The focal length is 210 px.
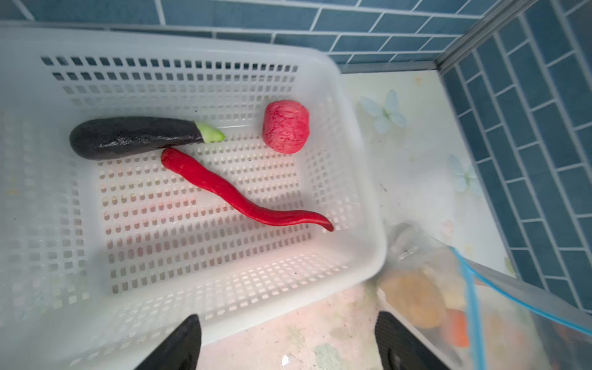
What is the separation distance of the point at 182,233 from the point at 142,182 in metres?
0.078

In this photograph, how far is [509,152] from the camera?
0.483 m

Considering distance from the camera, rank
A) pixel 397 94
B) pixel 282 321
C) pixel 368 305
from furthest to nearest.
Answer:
pixel 397 94 > pixel 368 305 > pixel 282 321

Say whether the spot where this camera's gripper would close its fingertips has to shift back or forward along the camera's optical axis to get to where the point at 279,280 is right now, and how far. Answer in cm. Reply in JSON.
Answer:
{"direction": "forward", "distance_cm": 13.6}

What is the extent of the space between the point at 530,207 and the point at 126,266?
781 mm

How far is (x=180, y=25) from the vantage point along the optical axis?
268 mm

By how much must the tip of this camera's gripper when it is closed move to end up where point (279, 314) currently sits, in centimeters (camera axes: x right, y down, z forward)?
(-0.7, 4.5, 9.7)

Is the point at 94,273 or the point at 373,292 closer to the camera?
the point at 94,273

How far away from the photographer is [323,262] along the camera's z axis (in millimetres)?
255

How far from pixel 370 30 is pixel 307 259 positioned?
39.9cm

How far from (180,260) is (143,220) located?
0.064 meters

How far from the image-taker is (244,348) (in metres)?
0.270

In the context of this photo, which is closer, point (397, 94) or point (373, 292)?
point (373, 292)

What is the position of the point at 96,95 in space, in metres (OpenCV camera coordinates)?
(-0.212, -0.111, 0.229)

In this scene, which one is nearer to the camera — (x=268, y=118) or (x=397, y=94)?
(x=268, y=118)

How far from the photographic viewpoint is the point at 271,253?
29.9 cm

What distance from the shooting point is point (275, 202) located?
0.314m

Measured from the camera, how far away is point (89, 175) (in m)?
0.247

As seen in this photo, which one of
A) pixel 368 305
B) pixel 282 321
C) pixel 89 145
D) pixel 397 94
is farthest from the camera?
pixel 397 94

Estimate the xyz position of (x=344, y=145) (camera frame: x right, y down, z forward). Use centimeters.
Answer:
(6.9, -6.3, 25.2)

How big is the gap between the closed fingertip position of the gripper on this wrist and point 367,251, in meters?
0.166

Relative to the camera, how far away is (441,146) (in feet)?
1.525

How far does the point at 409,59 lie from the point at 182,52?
20.93 inches

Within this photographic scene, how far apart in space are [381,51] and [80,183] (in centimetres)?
56.6

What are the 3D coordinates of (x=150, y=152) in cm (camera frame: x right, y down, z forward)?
(-18.1, -6.1, 27.1)

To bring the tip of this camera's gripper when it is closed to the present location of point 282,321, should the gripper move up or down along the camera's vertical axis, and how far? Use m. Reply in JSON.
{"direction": "down", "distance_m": 0.106}

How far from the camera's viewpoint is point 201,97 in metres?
0.267
